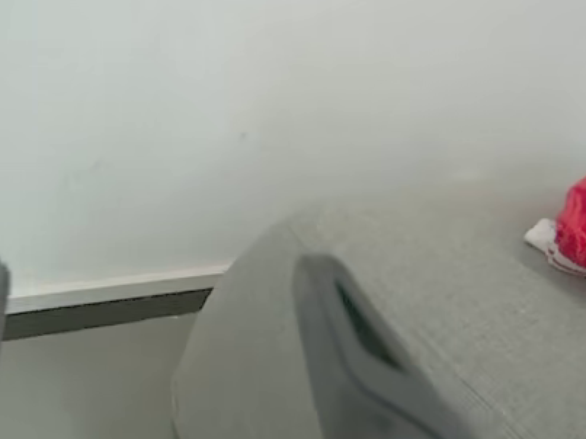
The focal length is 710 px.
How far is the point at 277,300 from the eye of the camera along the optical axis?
1.728 feet

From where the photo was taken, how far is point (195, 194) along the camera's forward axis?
802mm

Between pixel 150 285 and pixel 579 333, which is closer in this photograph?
pixel 579 333

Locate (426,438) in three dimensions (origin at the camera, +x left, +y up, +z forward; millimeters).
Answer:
(-13, -23, 79)

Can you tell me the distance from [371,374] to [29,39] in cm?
56.0

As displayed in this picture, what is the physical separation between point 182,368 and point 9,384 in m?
0.225

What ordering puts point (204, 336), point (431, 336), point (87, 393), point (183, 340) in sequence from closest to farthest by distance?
point (431, 336), point (204, 336), point (87, 393), point (183, 340)

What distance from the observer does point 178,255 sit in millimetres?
845

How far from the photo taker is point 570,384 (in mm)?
456

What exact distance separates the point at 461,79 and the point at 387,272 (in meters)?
0.520

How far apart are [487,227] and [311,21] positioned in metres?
0.301

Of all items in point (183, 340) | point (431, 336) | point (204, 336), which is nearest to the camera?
point (431, 336)

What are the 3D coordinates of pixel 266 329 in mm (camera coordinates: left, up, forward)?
(20, -80, 531)

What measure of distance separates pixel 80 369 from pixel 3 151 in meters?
0.275

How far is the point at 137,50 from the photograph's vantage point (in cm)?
64.2

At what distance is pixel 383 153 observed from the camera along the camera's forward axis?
964mm

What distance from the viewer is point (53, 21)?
0.572 metres

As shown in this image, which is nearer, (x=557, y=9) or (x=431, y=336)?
(x=431, y=336)

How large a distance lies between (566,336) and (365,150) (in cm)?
48.5

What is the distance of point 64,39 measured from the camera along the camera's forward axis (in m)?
0.590

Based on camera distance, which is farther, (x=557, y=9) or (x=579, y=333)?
(x=557, y=9)

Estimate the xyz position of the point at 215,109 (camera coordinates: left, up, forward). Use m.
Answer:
(0.081, 0.115, 0.745)

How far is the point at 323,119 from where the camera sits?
0.855 m
